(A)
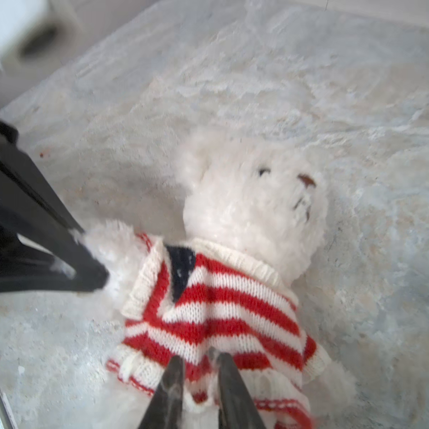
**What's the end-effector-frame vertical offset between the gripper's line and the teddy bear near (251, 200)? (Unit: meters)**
Up: 0.032 m

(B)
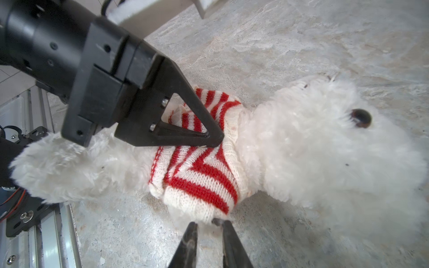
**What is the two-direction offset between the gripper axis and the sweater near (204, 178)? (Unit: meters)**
Left: 0.001 m; up: 0.011 m

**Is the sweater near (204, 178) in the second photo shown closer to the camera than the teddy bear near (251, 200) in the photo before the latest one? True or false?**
True

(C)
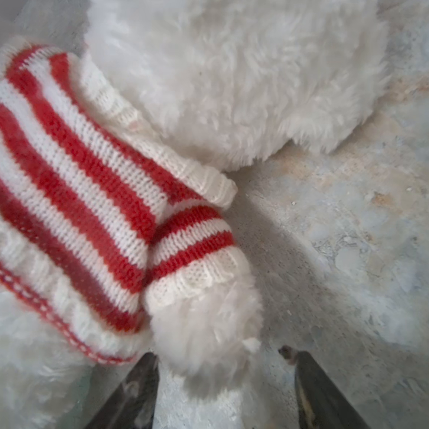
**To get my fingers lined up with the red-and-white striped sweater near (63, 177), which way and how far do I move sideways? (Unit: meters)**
Left: 0.058 m

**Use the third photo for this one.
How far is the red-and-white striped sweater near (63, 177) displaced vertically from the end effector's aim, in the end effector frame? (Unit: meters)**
Up: 0.060 m

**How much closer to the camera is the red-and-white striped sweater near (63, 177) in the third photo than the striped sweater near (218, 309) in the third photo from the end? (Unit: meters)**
0.038 m

